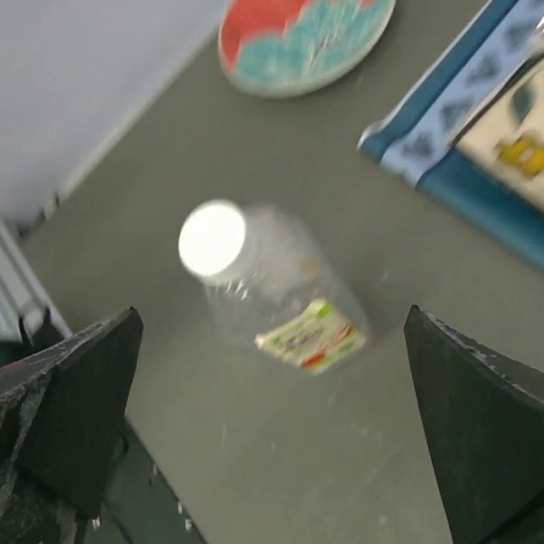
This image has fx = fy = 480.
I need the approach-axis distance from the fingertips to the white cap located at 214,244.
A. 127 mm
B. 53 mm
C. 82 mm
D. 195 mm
C. 82 mm
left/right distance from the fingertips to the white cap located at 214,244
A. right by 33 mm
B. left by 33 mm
B. left by 33 mm
